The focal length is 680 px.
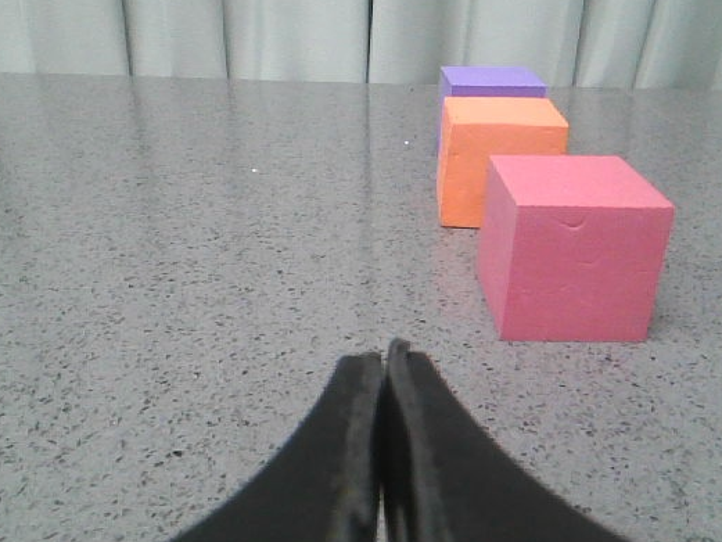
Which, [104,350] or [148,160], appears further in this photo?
[148,160]

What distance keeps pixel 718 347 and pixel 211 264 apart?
22.9cm

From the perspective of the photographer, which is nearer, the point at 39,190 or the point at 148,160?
the point at 39,190

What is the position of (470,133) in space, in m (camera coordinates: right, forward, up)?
(0.057, 0.349, 0.071)

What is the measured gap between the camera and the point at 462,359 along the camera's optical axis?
26.6 cm

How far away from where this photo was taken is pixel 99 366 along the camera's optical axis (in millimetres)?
261

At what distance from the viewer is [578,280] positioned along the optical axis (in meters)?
0.265

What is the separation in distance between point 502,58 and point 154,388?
0.550m

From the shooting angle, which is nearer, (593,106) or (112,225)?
(112,225)

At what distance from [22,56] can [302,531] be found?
0.745m

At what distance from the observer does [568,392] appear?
24.8 centimetres

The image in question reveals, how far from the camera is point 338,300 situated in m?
0.306

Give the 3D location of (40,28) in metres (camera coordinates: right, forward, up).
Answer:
(-0.313, 0.671, 0.238)

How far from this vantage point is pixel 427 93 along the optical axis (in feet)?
2.162

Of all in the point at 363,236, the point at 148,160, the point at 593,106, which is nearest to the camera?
the point at 363,236

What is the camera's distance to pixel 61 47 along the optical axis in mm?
682

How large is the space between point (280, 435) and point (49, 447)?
73 mm

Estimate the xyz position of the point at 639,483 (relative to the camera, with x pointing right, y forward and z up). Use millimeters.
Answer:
(86, 211, -65)

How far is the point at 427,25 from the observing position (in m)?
0.679

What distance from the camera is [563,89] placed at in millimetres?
684

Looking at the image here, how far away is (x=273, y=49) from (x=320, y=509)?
26.47 inches

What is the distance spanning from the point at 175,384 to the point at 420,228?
173 millimetres

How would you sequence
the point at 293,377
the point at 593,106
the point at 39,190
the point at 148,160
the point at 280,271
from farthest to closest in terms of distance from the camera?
the point at 593,106 → the point at 148,160 → the point at 39,190 → the point at 280,271 → the point at 293,377
